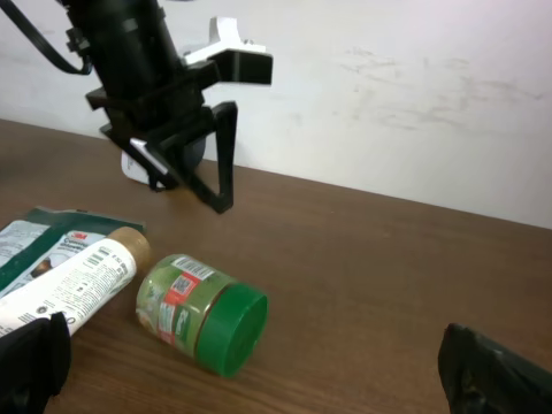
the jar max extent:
4in
